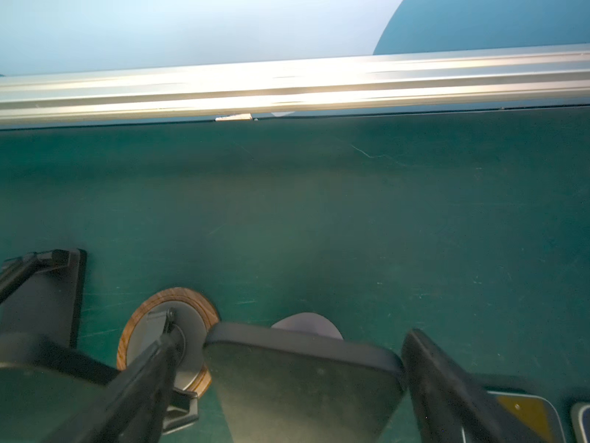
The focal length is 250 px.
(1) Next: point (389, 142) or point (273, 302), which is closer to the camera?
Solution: Point (273, 302) is nearer.
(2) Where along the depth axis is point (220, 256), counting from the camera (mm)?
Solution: Maybe 255 millimeters.
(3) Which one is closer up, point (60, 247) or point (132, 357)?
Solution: Point (132, 357) is closest.
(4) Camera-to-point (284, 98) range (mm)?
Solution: It's about 225 millimeters away.
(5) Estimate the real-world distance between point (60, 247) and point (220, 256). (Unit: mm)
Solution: I'd say 176 millimeters.
